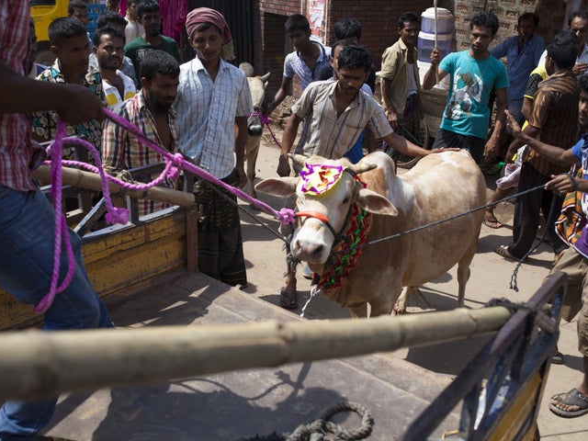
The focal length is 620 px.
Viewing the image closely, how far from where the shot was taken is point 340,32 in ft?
24.2

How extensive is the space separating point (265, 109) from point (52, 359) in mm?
6569

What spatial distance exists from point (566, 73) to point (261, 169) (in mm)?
4487

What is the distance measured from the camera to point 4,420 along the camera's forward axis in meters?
2.27

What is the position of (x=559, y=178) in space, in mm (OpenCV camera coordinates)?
(1634, -258, 3833)

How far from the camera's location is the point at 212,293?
3771mm

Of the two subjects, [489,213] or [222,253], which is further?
[489,213]

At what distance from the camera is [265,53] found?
12828 mm

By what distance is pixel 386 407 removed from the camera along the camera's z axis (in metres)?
2.85

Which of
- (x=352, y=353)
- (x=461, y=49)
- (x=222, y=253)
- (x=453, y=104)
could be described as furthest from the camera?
(x=461, y=49)

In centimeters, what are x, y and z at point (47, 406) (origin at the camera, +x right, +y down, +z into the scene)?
(-93, 70, 231)

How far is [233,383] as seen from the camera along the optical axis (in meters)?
2.96

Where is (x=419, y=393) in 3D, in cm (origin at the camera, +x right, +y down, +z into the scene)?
(59, 82, 293)

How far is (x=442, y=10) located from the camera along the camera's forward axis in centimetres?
953

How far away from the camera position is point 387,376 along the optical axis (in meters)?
3.06

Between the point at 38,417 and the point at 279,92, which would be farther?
the point at 279,92

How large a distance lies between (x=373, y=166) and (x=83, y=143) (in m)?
1.64

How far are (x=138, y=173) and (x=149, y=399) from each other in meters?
1.42

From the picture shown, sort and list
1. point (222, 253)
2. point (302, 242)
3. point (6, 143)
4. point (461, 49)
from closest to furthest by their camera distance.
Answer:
point (6, 143), point (302, 242), point (222, 253), point (461, 49)

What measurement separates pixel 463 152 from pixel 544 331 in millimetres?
3236

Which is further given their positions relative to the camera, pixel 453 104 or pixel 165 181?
pixel 453 104

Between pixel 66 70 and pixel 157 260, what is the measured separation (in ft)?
5.65

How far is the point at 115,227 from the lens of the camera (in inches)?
139
